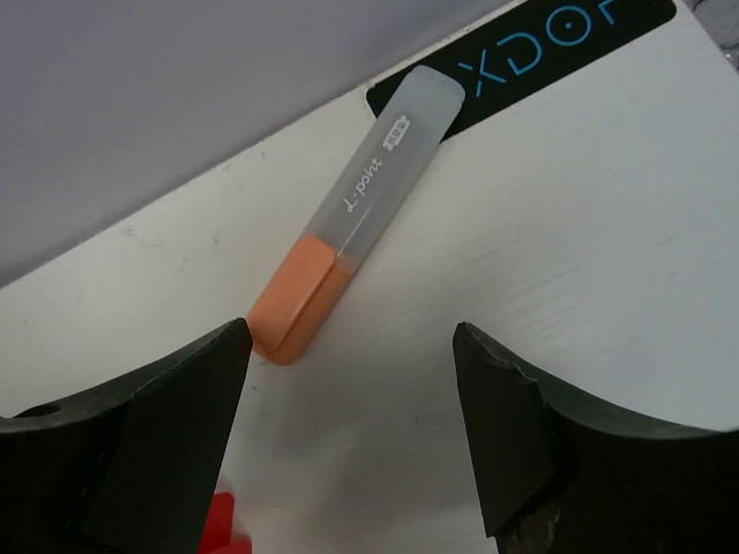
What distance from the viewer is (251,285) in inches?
6.86

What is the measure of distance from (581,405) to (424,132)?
0.111 meters

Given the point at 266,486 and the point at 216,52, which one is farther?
the point at 266,486

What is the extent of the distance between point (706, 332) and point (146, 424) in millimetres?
160

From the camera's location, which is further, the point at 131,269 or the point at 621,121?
the point at 131,269

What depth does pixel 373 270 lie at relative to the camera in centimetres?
16.6

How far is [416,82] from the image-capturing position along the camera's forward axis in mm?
161

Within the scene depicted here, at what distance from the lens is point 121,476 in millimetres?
75

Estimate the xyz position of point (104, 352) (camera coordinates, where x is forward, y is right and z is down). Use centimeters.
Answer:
(18.3, -10.8, 2.8)

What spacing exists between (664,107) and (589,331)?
0.082m

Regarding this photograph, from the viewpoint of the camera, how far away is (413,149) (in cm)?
16.3

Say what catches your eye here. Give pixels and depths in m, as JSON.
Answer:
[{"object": "orange highlighter", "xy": [352, 260], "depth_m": 0.163}]

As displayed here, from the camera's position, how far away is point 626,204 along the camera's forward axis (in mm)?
152

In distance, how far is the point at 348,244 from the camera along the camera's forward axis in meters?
0.163

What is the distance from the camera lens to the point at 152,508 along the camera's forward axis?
0.281ft

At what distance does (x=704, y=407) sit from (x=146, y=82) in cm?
20.2

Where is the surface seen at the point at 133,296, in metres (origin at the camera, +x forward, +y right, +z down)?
(0.184, -0.097, 0.005)

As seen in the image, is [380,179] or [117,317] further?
[117,317]
